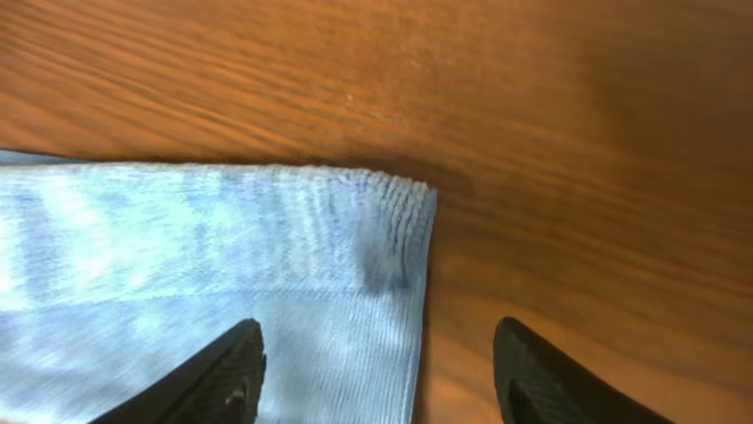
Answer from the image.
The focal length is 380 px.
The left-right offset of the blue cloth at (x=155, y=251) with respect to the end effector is 4 inches to the left.
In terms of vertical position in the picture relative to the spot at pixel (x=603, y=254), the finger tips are further down.
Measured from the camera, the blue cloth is 7 inches away.
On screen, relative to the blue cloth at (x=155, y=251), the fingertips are lower.
